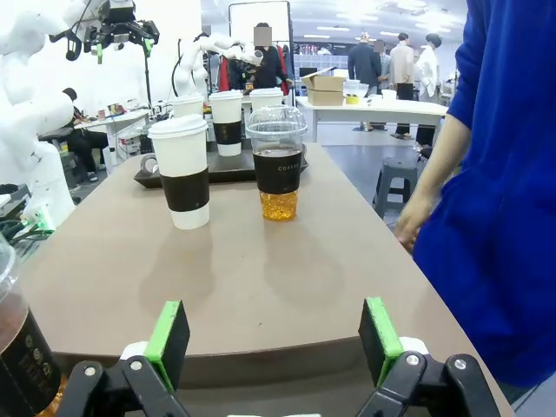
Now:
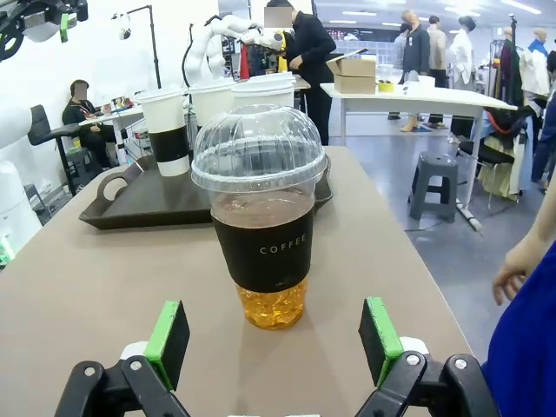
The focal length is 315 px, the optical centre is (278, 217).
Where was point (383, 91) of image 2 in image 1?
[350, 103]
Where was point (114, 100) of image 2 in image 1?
[109, 106]
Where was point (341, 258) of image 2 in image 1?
[314, 196]
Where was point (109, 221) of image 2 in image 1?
[154, 180]
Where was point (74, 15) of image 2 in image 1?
[151, 40]
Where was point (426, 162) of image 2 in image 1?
[389, 165]
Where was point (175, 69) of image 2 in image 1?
[160, 82]
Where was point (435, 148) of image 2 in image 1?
[401, 156]
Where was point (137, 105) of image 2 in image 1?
[130, 112]
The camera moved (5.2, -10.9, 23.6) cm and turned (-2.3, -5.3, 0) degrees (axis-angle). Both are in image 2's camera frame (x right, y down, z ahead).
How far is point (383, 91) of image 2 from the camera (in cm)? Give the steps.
In image 1: (350, 103)
Lens distortion: too large to triangulate
Estimated depth ~ 154.6 cm
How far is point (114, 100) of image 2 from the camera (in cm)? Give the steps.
In image 1: (109, 106)
Lens distortion: too large to triangulate
Estimated depth ~ 186.4 cm
